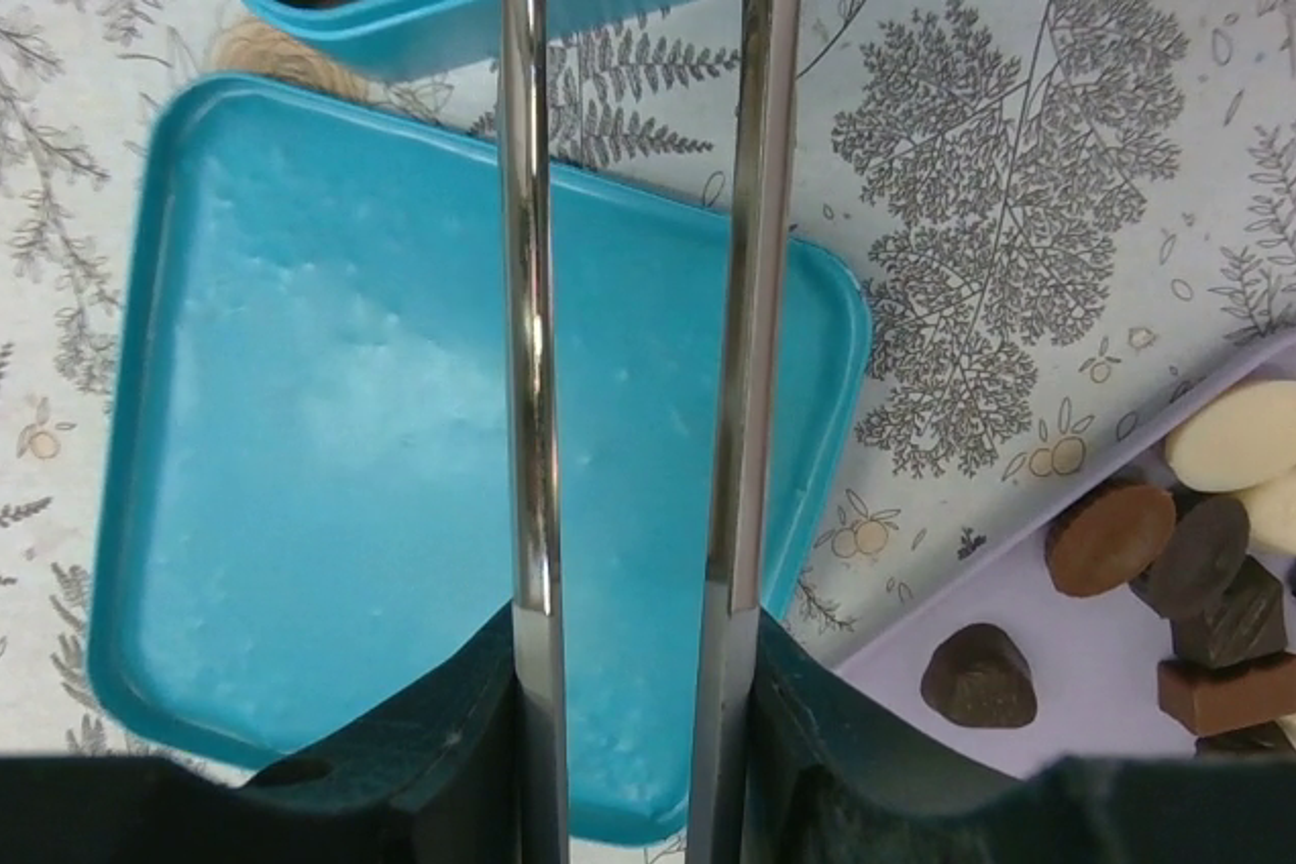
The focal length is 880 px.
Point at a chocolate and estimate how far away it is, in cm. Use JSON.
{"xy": [977, 683], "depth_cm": 24.8}
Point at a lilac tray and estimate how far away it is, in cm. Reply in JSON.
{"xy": [1097, 640], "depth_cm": 26.2}
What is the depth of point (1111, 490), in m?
0.234
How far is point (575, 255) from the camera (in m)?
0.226
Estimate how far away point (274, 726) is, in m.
0.262
